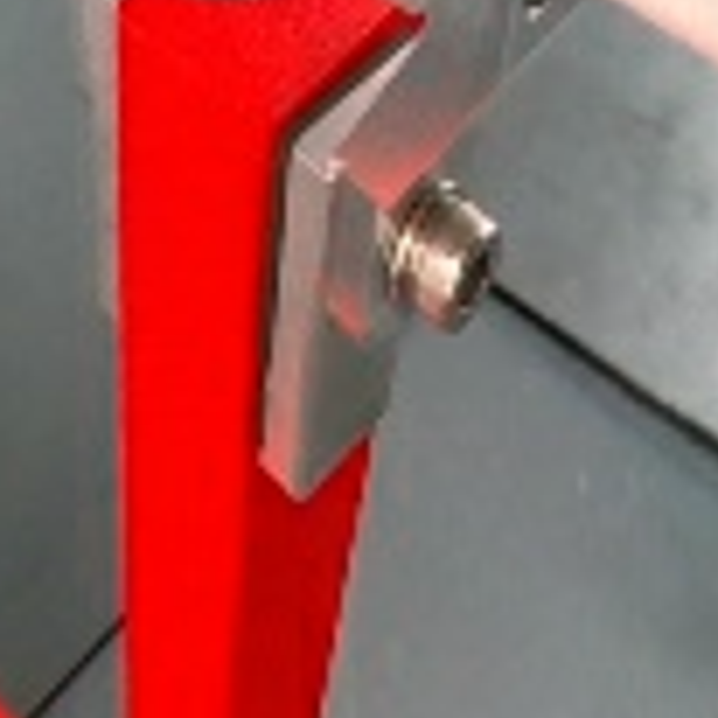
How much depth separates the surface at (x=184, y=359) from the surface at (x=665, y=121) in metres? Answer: 0.432 meters
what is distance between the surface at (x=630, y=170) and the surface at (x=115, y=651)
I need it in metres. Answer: 0.312 meters
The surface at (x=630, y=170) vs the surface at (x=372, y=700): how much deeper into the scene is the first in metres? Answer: 0.128 meters
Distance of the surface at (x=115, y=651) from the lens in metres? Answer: 0.445 meters
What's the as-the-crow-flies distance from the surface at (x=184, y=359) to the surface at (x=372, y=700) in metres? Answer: 0.328 meters
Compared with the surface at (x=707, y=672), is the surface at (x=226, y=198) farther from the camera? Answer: No
